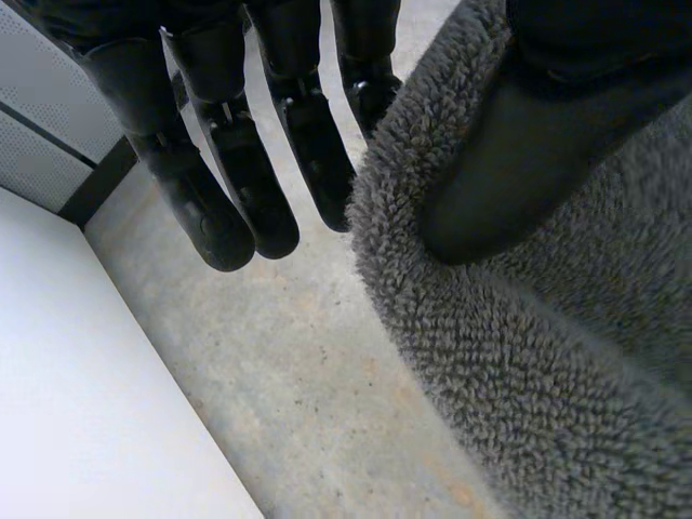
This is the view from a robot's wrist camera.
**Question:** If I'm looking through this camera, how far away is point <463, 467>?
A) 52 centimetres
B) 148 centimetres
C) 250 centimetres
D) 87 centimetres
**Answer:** A)

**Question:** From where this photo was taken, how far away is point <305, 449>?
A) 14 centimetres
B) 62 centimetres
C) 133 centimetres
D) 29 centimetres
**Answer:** B)

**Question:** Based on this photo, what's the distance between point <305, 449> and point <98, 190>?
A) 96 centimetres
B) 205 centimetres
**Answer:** A)

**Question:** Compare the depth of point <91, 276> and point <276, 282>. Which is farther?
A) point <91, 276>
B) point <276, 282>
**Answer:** A)

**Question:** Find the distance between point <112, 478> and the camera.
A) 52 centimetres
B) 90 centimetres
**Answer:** A)

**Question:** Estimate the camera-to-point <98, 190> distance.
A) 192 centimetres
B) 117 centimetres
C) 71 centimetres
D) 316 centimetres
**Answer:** B)

